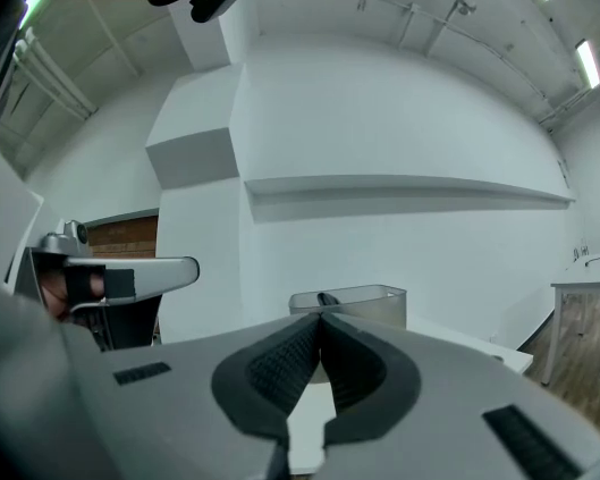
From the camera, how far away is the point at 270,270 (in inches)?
30.59

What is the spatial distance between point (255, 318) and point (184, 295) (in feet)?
0.98

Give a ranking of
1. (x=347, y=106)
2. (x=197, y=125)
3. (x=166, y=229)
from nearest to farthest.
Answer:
(x=197, y=125), (x=166, y=229), (x=347, y=106)

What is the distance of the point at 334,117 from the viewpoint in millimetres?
721

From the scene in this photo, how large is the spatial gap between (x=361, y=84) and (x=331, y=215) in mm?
851

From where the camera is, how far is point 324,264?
2.539 feet

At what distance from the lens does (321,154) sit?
687mm

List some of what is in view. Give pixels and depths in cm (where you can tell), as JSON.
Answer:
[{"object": "basket", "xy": [365, 304], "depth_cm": 42.9}, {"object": "tabletop", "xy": [487, 348]}]

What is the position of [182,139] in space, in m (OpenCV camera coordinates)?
(-0.457, -0.372, 0.529)

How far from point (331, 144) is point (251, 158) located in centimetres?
36.3

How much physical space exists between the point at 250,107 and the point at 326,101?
1.316ft

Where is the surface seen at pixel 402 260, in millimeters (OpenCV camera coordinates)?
(508, 108, 763)

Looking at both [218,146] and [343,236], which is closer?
[218,146]

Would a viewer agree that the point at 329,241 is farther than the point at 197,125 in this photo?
Yes

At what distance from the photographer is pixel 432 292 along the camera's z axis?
733mm

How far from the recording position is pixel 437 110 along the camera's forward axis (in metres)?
0.73

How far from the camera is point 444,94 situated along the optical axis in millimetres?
766

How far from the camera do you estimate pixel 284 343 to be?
75 millimetres
